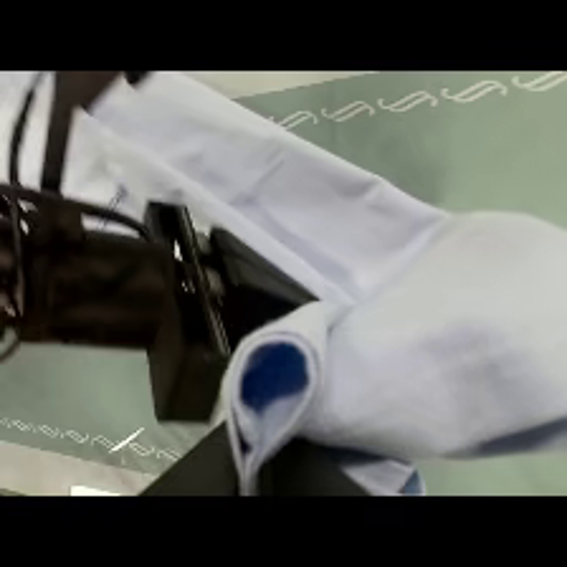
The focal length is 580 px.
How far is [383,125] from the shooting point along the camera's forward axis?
1.106ft

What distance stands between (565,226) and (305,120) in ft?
0.53

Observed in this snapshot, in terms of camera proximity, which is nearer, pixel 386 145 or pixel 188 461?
pixel 188 461

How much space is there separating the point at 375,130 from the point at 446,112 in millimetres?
40

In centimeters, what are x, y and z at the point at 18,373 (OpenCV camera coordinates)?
(-20.9, 5.4, 53.5)

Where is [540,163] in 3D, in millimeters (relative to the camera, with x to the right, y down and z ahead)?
(151, -78, 299)

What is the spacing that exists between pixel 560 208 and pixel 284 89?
175 mm

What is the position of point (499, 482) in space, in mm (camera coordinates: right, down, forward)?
(147, 97, 338)

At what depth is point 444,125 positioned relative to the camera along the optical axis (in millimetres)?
321

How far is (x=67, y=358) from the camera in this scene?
0.50 m

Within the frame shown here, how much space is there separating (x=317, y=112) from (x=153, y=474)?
0.987 ft

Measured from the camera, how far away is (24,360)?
0.53 metres

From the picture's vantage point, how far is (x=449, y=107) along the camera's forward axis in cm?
31.8

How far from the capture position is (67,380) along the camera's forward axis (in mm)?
505

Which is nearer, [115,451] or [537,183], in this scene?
[537,183]

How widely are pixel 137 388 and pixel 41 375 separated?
0.11m

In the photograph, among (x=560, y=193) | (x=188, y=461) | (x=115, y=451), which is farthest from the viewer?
(x=115, y=451)

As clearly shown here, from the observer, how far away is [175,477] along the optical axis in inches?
5.53

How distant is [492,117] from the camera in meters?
0.31

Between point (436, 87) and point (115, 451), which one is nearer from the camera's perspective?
point (436, 87)

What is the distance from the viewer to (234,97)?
0.38m

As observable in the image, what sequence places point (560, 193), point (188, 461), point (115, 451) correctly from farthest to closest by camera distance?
point (115, 451) > point (560, 193) > point (188, 461)

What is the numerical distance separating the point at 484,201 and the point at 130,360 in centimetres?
28.4
